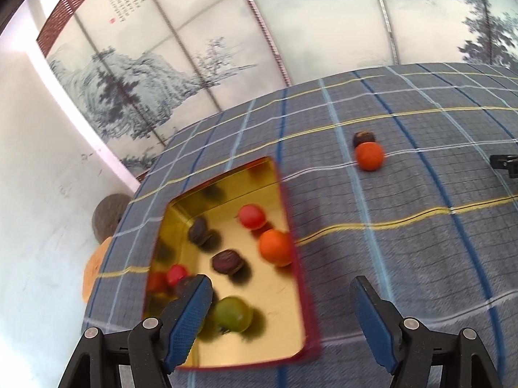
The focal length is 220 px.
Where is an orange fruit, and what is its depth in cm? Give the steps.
Position in the image: (273, 243)
Opposite edges: (274, 229), (274, 265)
Span in pixels = 265 - 229 = 36 px
Actual span ≈ 3.5 cm
Depth = focal length * actual span / span in pixels = 220 * 3.5 / 36 = 21.4 cm
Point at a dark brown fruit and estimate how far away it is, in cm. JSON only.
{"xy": [227, 263], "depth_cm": 22.9}
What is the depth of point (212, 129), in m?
0.569
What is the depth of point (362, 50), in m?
0.681
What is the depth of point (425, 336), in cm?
5.9
